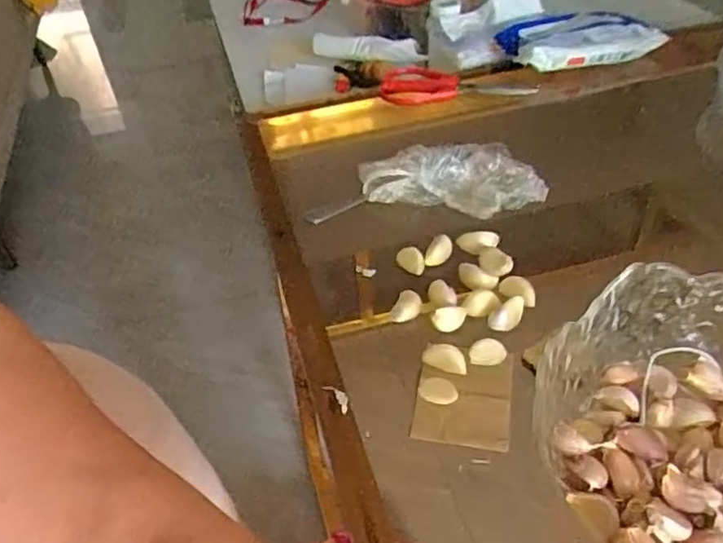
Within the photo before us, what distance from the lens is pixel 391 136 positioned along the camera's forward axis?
75.9cm

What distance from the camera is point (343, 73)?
846 mm

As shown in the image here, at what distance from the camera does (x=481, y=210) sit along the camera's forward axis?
522mm

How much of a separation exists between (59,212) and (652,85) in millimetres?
1077

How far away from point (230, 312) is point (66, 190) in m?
0.497

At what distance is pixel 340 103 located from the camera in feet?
2.372

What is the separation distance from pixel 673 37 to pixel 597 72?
9.0cm

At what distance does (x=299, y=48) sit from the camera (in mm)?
912

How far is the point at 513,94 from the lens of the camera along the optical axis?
696mm

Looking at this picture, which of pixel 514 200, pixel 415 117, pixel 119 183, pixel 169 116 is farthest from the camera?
pixel 169 116

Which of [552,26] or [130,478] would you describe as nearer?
[130,478]

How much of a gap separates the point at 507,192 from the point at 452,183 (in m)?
0.047

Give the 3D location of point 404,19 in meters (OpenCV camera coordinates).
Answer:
(0.058, -0.343, 0.866)

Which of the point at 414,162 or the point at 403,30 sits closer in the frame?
the point at 414,162

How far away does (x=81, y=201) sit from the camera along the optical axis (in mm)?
1273

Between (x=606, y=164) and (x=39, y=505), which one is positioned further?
(x=606, y=164)

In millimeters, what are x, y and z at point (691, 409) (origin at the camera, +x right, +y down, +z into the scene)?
(179, 75, 346)

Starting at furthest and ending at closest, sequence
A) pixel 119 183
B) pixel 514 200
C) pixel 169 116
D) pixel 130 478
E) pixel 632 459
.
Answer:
pixel 169 116 > pixel 119 183 > pixel 514 200 > pixel 632 459 > pixel 130 478

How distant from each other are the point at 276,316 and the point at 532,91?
57.3cm

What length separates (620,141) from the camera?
0.836 m

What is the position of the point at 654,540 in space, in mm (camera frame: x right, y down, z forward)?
(131, 120, 285)

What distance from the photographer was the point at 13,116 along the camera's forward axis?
1273 mm

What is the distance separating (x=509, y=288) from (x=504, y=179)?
0.128 m
